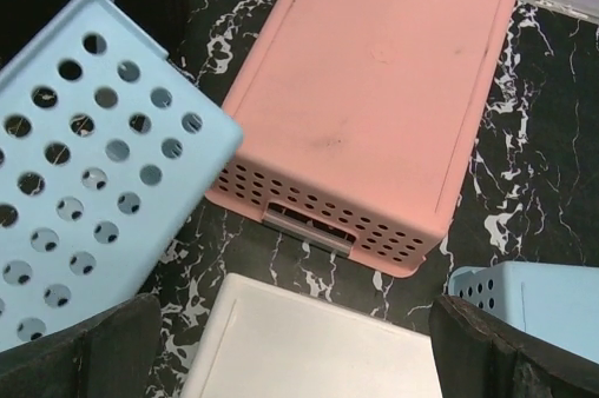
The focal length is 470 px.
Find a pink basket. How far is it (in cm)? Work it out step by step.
Position in the image: (356, 99)
Opposite edges: (244, 65), (474, 134)
Size in pixels = √((474 - 244)² + (134 - 65)²) = 240 px
True size ≈ 18.8 cm
Depth = focal length × true size / size in pixels = 470 × 18.8 / 240 = 36.8 cm
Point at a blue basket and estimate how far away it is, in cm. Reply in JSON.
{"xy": [86, 153], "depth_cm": 18.4}
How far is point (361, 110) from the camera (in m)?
0.36
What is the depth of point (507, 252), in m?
0.44
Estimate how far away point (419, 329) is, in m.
0.41
